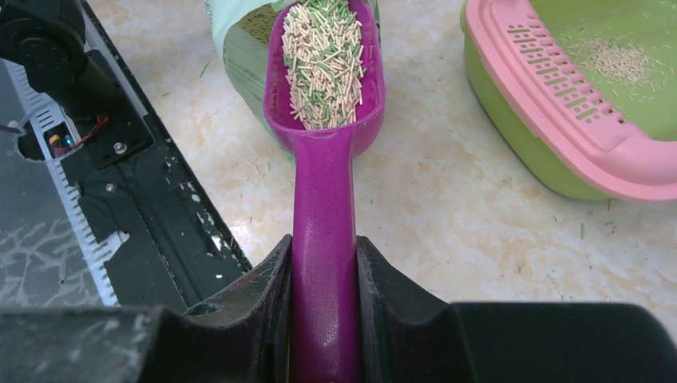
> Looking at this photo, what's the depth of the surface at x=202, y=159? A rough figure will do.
~403 millimetres
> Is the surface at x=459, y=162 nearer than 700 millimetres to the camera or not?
yes
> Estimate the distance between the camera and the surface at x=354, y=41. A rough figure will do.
~201 millimetres
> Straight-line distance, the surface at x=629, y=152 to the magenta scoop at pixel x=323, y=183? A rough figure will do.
~256 millimetres
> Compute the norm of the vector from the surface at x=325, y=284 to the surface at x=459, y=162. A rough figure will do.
~306 millimetres
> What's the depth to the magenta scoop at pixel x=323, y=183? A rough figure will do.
~142 millimetres
